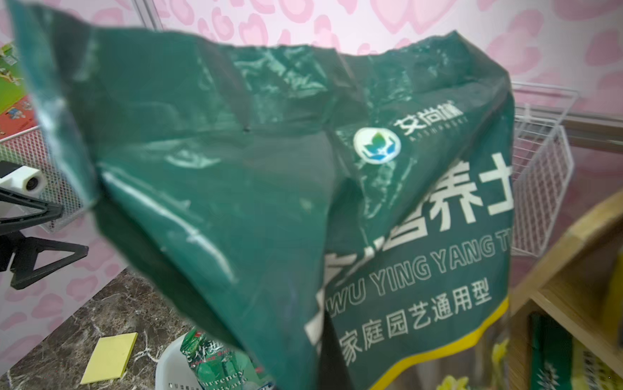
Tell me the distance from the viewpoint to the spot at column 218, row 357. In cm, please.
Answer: About 36.2 centimeters from the camera.
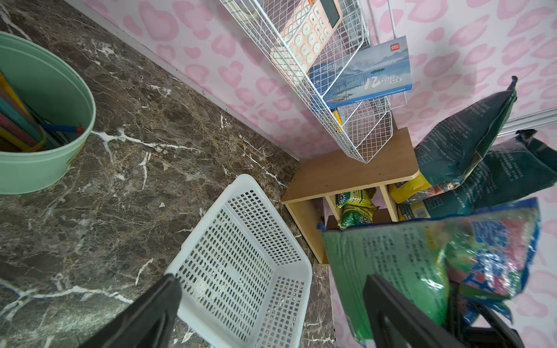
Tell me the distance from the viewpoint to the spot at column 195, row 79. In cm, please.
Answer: About 51.8 centimeters from the camera.
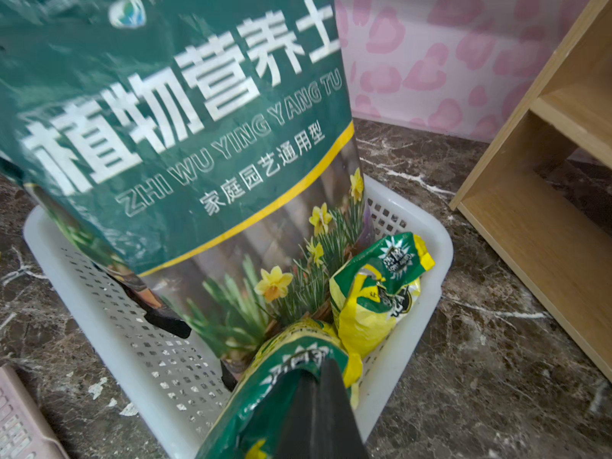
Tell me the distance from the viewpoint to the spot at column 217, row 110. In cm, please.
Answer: About 14.4 centimeters from the camera.
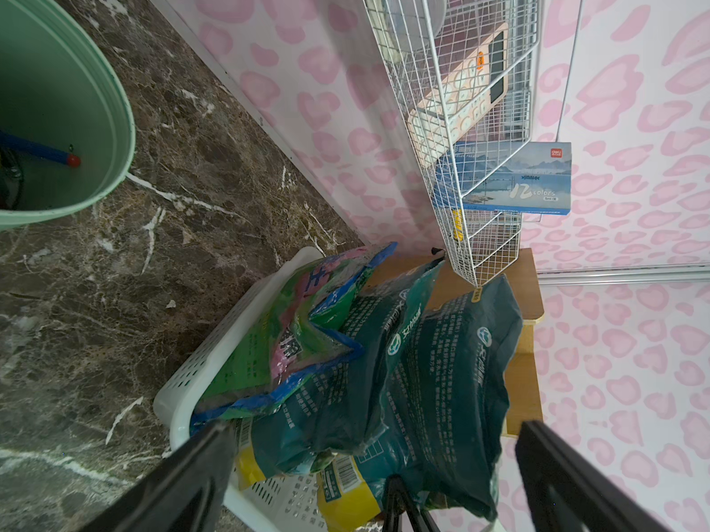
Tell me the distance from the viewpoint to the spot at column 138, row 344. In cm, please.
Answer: About 31.8 centimeters from the camera.
